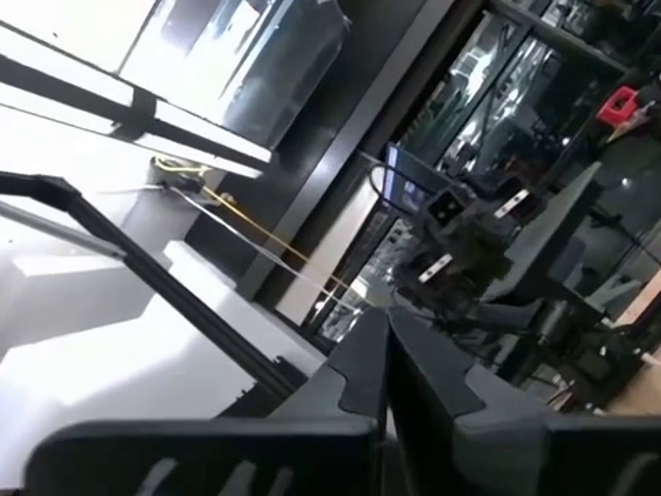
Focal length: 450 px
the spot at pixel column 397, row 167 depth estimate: 148 cm.
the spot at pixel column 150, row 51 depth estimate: 232 cm.
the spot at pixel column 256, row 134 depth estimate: 348 cm.
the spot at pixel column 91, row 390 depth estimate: 310 cm.
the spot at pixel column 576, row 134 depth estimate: 355 cm.
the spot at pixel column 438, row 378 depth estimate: 7 cm.
